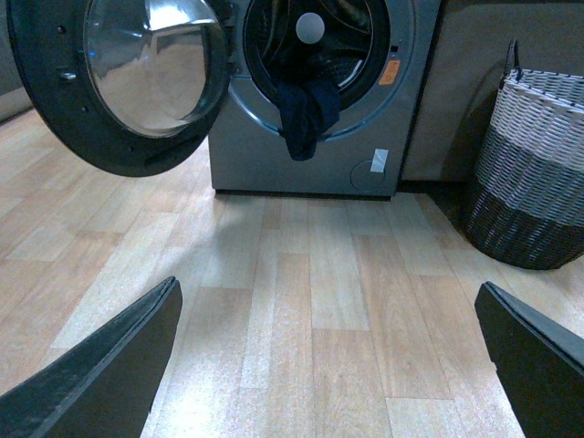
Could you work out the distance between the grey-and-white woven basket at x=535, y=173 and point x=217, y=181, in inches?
About 34.5 inches
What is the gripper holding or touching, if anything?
The gripper isn't holding or touching anything.
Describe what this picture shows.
A grey front-loading washer or dryer stands open with a dark cloth hanging out of its opening, beside a woven basket on a light wood-look floor, with two dark gripper fingers at the lower edges.
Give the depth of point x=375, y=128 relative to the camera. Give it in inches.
About 41.4 inches
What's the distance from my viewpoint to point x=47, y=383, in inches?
About 2.5 inches
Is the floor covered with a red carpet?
No, it isn't.
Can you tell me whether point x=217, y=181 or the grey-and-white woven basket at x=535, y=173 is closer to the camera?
The grey-and-white woven basket at x=535, y=173
